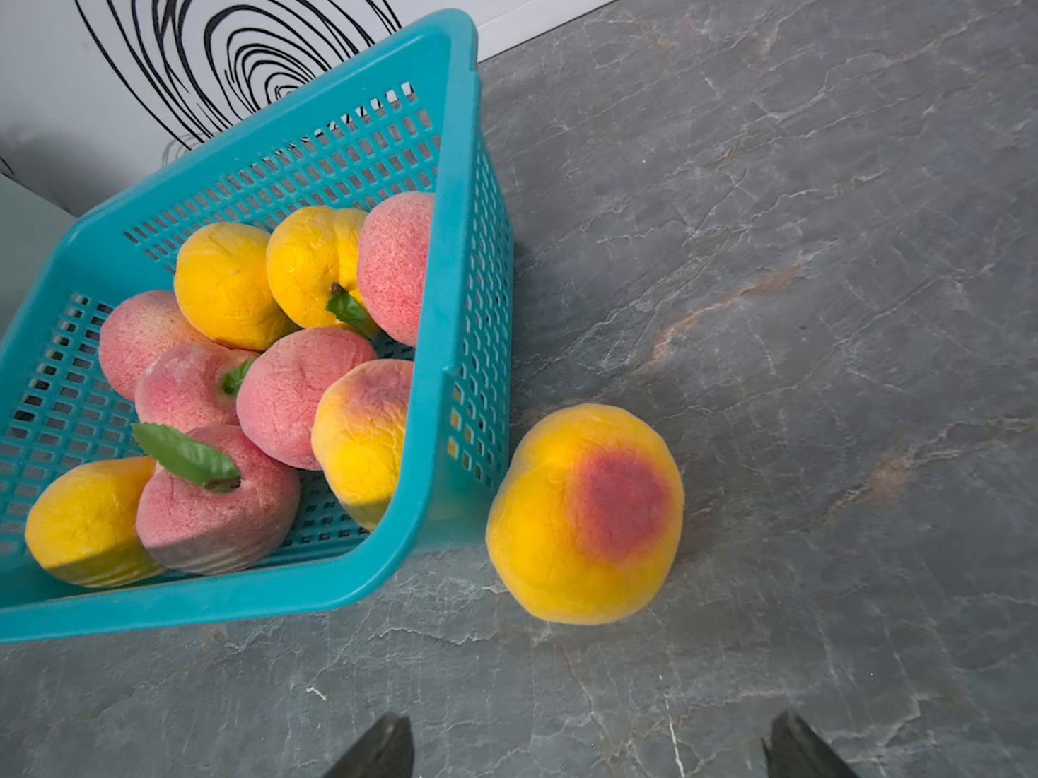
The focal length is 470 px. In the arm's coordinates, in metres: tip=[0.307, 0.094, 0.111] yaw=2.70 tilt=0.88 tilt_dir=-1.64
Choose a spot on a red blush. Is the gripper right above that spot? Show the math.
Red blush: at (584, 515)
Spot straight below the gripper: (701, 644)
Gap right in the picture ≈ -0.022 m
Gap up in the picture ≈ 0.038 m
Picture right, in the arm's axes = (cos(yaw), sin(yaw)) = (cos(2.70), sin(2.70)) = (-0.904, 0.427)
Picture up, in the arm's axes = (-sin(yaw), cos(yaw)) = (-0.427, -0.904)
Move = gap right × picture right + gap up × picture up = -0.022 × (-0.904, 0.427) + 0.038 × (-0.427, -0.904) = (0.004, -0.044) m
New position = tip + move = (0.307, 0.094) + (0.004, -0.044) = (0.311, 0.050) m
Distance to move = √(0.004² + (-0.044)²) = 0.044 m
Lined up (within 0.02 m)? 0.044 ≥ 0.02, so no
